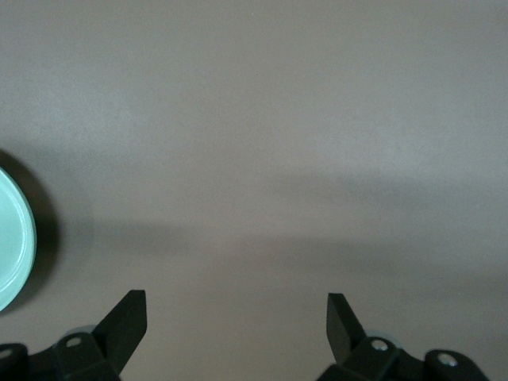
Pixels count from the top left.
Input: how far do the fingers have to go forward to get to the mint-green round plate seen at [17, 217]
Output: ~16 cm
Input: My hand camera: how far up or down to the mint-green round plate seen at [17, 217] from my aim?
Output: up by 2 cm
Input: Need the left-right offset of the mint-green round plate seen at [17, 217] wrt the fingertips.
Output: left by 24 cm
